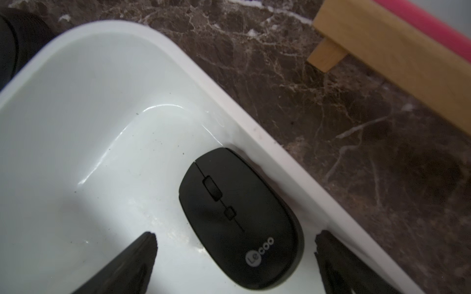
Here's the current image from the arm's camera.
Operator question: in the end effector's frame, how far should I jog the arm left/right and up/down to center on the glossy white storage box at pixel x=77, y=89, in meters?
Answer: 0.092 m to the left / 0.074 m up
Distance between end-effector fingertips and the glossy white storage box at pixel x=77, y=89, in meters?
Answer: 0.123 m
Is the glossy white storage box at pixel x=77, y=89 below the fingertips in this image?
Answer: no
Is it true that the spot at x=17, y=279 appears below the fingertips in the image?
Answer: yes
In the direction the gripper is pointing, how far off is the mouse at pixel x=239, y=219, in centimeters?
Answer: 1.2 cm
